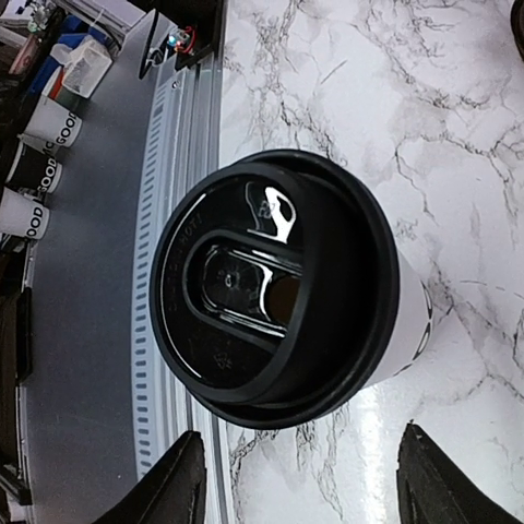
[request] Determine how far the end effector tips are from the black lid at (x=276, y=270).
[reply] 5.0 centimetres.
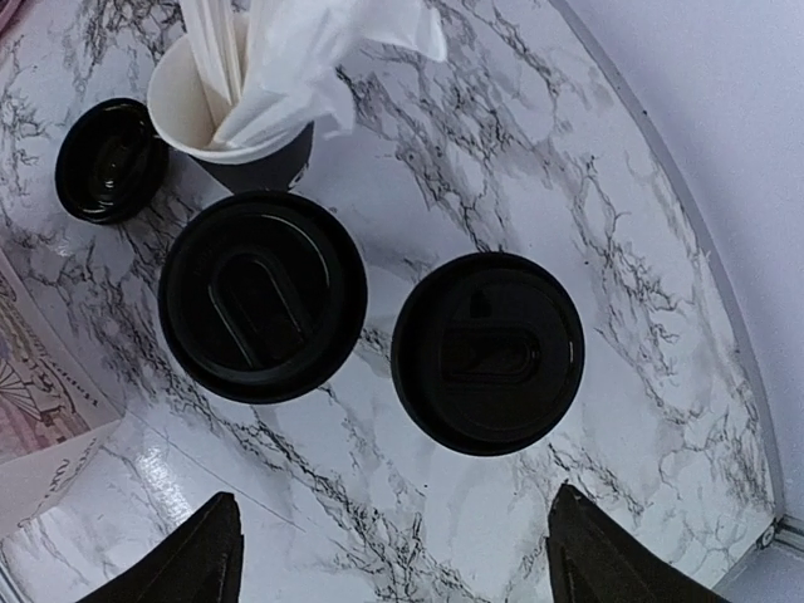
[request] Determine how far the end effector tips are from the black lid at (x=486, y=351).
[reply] 8.9 centimetres.
